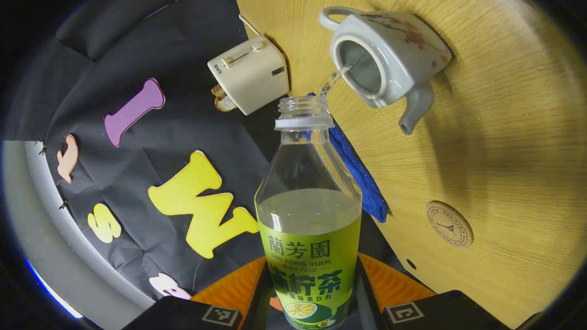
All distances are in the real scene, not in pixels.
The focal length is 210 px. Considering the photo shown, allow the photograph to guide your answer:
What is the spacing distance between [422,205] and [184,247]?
76.3 centimetres

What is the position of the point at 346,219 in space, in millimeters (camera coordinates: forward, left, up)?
(85, -23, -27)

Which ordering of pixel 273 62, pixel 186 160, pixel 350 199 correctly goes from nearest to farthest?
pixel 350 199
pixel 273 62
pixel 186 160

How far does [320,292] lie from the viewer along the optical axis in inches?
3.48

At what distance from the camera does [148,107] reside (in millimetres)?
568

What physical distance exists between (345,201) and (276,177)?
0.034 m

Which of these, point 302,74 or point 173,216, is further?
point 173,216

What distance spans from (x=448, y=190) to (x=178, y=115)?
28.03 inches

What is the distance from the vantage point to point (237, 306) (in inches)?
2.75

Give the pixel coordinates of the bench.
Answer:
[515, 130]

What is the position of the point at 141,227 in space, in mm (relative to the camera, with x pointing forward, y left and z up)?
(617, 616, -270)

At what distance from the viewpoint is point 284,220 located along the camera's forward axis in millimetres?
84

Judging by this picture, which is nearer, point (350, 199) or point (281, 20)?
point (350, 199)

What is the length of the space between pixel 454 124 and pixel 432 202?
0.479ft

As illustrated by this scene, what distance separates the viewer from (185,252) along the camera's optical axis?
0.632m

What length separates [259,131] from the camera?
58.7 cm

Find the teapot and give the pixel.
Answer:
[384, 63]

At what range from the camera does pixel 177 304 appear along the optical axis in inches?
2.32

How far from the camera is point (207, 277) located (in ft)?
2.135

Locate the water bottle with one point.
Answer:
[309, 220]
